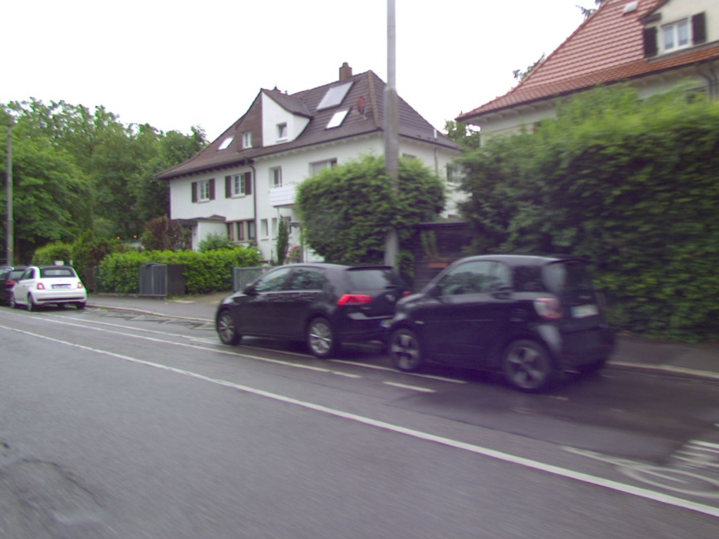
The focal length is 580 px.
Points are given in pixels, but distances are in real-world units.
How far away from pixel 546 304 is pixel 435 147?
24.9 metres

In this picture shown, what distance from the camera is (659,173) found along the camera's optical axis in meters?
8.19

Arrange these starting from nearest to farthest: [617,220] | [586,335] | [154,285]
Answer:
[586,335], [617,220], [154,285]

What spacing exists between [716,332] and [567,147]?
360 centimetres

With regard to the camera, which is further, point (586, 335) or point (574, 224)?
point (574, 224)

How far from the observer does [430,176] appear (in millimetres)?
13554

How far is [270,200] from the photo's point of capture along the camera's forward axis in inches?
1293

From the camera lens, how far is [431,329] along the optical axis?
7066 millimetres

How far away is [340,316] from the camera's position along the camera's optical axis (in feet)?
28.2

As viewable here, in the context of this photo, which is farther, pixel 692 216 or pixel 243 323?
pixel 243 323

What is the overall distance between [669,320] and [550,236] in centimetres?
236

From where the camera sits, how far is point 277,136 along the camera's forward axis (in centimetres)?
3356

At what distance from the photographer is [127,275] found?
81.2 feet

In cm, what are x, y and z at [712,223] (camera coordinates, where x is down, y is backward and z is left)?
(-65, -793, -522)

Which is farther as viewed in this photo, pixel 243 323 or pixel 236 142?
pixel 236 142

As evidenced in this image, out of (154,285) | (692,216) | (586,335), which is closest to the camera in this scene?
(586,335)

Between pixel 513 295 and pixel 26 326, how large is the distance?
45.0ft

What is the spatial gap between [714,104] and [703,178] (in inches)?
41.2

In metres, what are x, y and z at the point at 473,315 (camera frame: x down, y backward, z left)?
(0.53, -6.72, -1.35)

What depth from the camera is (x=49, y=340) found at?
490 inches

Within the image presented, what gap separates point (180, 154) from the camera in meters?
47.2

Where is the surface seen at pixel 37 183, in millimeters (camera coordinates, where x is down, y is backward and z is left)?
(-5750, -41559, 21516)

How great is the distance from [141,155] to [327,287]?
186 feet
